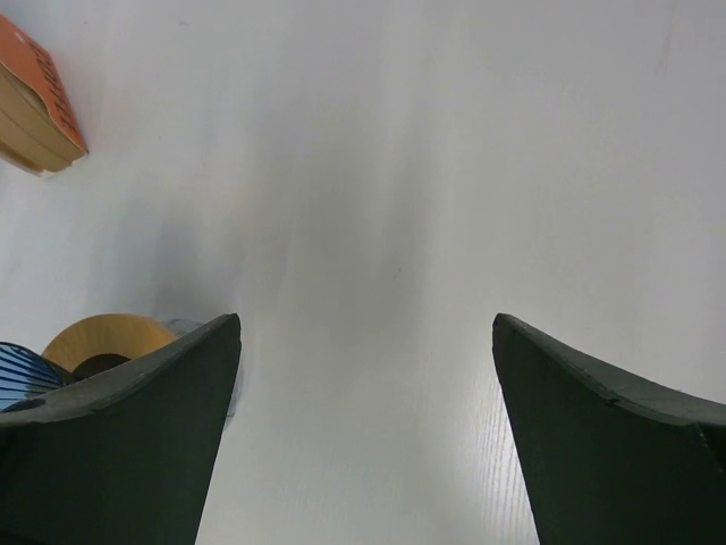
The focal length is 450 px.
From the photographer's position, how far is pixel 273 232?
392mm

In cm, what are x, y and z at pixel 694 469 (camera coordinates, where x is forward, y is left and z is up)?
(5.7, -4.3, -2.5)

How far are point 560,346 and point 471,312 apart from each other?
249 millimetres

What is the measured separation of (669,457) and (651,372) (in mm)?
325

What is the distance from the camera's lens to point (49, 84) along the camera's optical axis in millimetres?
403

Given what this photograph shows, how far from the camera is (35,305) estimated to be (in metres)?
0.419

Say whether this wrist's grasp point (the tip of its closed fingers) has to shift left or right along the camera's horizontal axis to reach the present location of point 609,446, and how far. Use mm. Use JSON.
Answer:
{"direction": "right", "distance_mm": 44}

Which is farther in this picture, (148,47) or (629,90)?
(148,47)

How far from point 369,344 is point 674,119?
12.04 inches

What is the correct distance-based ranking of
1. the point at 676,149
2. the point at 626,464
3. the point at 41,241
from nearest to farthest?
the point at 626,464, the point at 676,149, the point at 41,241

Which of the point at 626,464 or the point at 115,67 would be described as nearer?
the point at 626,464

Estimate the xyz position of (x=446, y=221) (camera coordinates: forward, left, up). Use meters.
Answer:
(0.370, -0.065, 0.045)

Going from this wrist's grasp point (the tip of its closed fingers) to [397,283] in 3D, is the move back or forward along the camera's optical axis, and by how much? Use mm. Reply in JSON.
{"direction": "forward", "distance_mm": 221}

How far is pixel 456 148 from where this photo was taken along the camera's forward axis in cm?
37.6

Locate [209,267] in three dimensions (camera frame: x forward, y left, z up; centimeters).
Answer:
(39.7, 14.2, 0.7)

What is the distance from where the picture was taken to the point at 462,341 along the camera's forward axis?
357mm

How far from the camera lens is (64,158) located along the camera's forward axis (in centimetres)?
42.2

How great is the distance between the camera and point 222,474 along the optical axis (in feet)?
1.228

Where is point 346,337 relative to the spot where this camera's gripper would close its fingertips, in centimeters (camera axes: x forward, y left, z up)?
(22.2, 1.7, -3.5)

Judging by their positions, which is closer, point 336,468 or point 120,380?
point 120,380

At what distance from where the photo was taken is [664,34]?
0.361 meters

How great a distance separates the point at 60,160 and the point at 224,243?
0.614ft

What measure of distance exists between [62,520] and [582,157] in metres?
0.391

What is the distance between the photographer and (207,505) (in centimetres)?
37.3

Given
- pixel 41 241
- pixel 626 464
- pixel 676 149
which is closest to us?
pixel 626 464

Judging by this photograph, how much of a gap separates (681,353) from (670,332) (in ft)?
0.057

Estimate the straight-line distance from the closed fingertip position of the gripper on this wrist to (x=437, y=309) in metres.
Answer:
0.222
